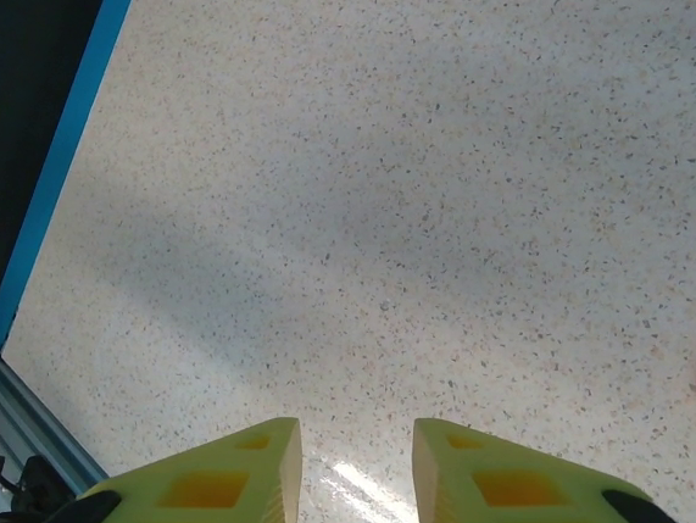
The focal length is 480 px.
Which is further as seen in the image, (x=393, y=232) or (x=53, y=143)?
(x=53, y=143)

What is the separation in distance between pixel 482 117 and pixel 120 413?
17.20 inches

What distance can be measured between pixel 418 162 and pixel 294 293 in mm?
144

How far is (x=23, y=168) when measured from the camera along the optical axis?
61.4 centimetres

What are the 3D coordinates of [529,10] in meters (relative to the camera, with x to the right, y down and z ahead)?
(0.127, -0.176, 0.331)

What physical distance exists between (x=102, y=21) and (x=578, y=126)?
1.923 feet

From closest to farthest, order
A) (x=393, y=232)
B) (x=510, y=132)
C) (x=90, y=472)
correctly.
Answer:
(x=510, y=132) < (x=393, y=232) < (x=90, y=472)

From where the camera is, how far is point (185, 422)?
1.424ft

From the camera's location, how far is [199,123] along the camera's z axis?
47.8cm

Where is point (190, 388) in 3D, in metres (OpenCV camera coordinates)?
(-0.144, 0.116, 0.437)

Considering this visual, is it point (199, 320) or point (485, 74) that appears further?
point (199, 320)

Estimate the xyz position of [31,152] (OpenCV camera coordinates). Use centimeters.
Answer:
(-41.1, -14.1, 61.4)

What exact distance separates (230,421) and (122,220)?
257 mm

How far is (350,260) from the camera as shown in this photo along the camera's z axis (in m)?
0.37

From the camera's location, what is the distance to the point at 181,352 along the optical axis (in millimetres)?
448

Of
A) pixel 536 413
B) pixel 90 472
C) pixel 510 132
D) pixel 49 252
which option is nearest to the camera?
pixel 536 413

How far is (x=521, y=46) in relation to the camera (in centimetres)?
33.1

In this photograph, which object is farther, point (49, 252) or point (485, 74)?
point (49, 252)

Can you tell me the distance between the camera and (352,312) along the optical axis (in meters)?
0.37

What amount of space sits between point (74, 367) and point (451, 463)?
1.836ft

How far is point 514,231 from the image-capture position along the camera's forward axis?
0.32 meters

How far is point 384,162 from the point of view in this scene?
0.37 metres
